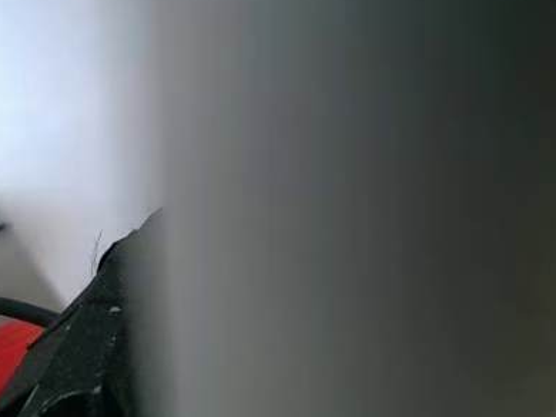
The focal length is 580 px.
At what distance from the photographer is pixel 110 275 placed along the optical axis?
9.3cm

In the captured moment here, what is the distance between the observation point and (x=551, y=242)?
8.4 centimetres

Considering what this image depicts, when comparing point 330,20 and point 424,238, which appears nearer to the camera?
point 330,20

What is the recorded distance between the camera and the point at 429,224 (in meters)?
0.08

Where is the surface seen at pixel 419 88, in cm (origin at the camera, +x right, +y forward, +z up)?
(1.5, 5.7, 1.2)

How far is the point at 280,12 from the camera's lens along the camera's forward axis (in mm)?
64

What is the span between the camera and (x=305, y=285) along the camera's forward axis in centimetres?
7.3

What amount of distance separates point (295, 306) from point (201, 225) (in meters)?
0.02

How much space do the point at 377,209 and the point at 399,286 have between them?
1.5 cm

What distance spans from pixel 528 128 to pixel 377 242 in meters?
0.03

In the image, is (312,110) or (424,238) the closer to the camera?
(312,110)

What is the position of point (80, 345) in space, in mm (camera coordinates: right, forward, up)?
(-23, 73, -16)

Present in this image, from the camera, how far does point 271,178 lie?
0.06 meters

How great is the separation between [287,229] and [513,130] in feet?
0.09

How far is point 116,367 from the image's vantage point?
0.231 ft

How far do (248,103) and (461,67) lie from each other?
0.03 metres

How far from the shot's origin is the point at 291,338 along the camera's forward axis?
71mm

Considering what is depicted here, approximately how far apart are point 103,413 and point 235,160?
0.03 meters

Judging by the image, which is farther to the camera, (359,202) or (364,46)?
(359,202)

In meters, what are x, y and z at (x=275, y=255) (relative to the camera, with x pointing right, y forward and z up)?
(0.000, 0.070, -0.006)

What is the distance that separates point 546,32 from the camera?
52mm
